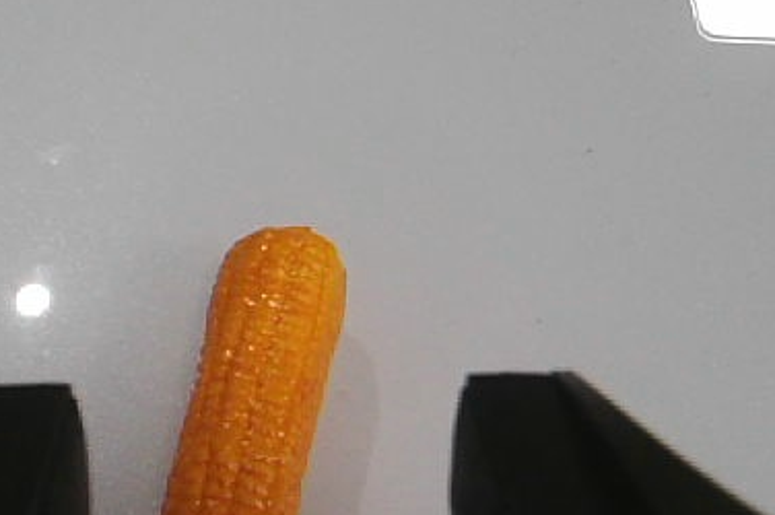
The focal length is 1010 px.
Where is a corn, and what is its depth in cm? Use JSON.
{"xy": [277, 303], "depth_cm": 31.9}
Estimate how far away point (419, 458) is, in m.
0.336
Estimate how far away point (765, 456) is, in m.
0.336
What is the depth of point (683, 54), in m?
0.449
